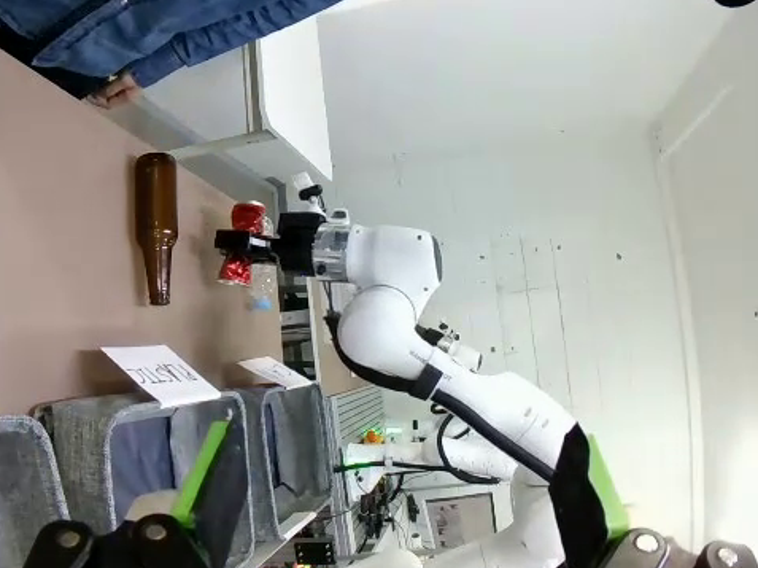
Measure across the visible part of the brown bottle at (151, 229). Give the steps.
Real size ≈ 5.3 cm
Edge pixels: (135, 229), (177, 229)
Apparent size = 177 - 135 = 42 px
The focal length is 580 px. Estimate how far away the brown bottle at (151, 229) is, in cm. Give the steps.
Depth = focal length * real size / apparent size = 580 * 5.3 / 42 = 73.2 cm
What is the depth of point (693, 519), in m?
3.05
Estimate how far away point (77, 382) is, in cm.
55.2
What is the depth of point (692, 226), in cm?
305.1
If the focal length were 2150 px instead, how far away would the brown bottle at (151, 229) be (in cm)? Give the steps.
Depth = focal length * real size / apparent size = 2150 * 5.3 / 42 = 271.3 cm
